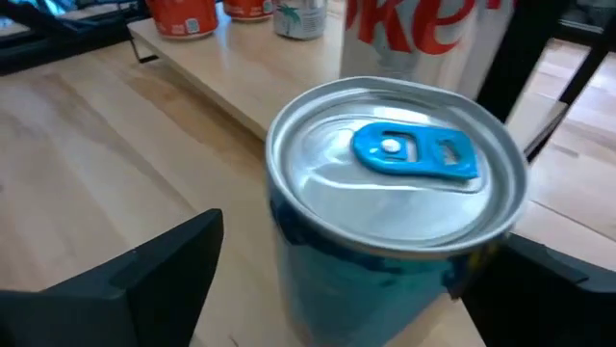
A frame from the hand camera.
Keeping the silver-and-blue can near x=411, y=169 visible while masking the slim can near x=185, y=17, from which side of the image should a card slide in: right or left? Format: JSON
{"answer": "left"}
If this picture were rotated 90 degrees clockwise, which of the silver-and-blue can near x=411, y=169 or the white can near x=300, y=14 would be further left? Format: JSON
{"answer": "the silver-and-blue can"}
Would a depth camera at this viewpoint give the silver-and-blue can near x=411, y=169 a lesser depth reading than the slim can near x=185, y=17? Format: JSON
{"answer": "yes"}
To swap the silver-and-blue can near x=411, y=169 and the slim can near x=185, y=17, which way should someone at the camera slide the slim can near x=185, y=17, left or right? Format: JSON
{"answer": "right"}
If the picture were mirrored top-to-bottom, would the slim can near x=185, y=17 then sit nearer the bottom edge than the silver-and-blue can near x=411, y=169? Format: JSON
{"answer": "yes"}
